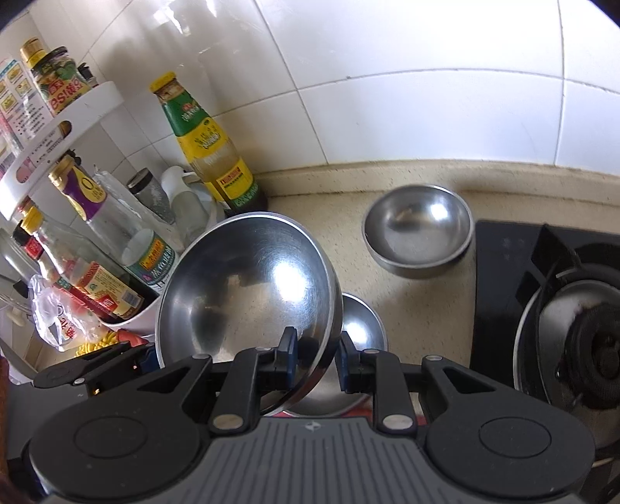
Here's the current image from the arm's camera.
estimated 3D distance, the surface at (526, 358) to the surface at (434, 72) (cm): 29
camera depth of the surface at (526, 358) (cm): 18
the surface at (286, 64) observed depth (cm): 29
